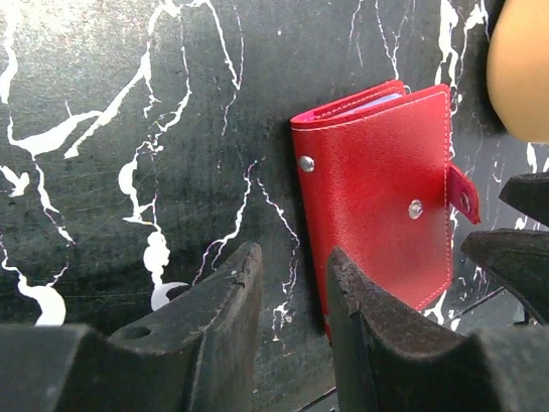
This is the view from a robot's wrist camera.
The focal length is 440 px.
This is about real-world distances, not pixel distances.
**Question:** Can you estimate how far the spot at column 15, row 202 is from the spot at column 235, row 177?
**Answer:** 66 mm

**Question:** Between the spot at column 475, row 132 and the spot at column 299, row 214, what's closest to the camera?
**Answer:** The spot at column 299, row 214

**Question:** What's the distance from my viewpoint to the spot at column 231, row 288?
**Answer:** 103 mm

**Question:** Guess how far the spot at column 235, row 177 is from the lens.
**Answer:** 153 mm

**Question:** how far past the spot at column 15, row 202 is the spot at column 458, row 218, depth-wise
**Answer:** 155 mm

